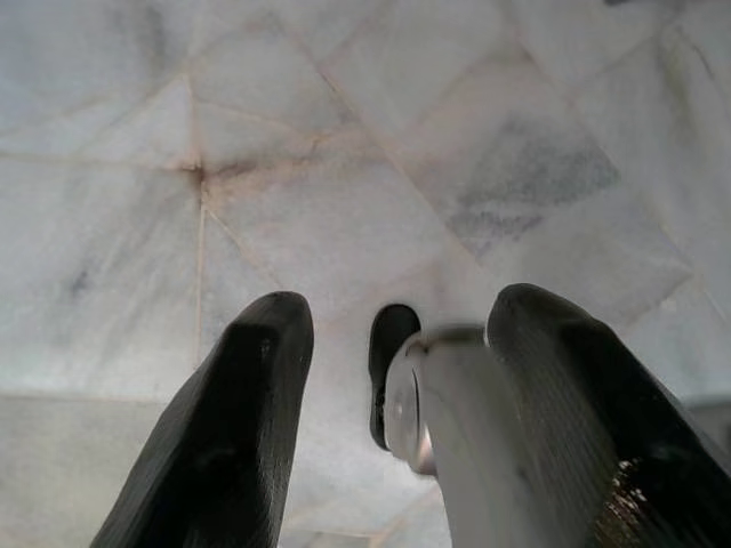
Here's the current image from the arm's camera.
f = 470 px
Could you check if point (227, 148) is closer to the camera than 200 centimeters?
Yes.
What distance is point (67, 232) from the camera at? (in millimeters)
623 millimeters.
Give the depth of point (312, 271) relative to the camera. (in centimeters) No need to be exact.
64 centimeters.
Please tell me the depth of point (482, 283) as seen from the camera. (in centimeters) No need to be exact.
66 centimeters.
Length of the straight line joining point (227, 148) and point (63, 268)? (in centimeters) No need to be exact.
27 centimeters.
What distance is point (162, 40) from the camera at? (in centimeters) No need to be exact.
63 centimeters.
